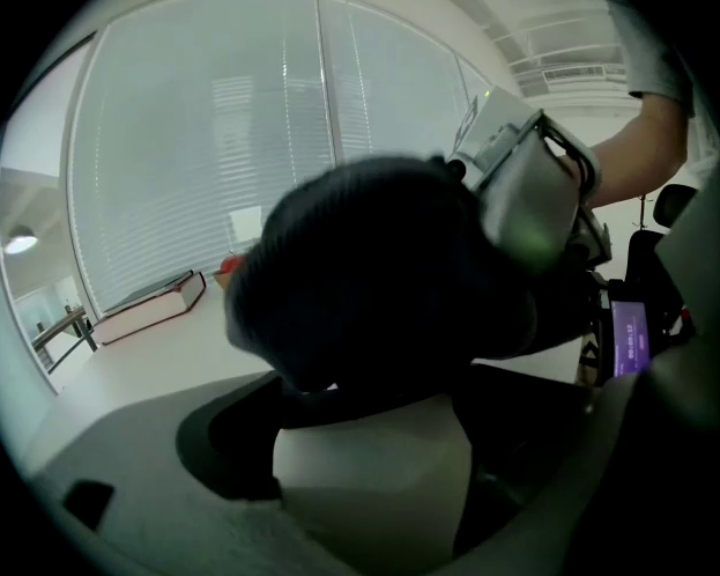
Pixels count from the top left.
In camera coordinates, pixel x=199, y=266 has a depth of 452 millimeters.
Checking pixel x=340, y=132 against pixel x=339, y=429, the one with less depth is pixel x=339, y=429.
The distance from the camera to pixel x=217, y=334 is 195 millimeters.
The depth of pixel x=401, y=406 is 96 millimeters.
The real-world distance between pixel x=340, y=132 and pixel x=225, y=204 is approximately 486 millimeters.
In this photo, of pixel x=224, y=265 and pixel x=225, y=204, the more distant one is pixel x=225, y=204.
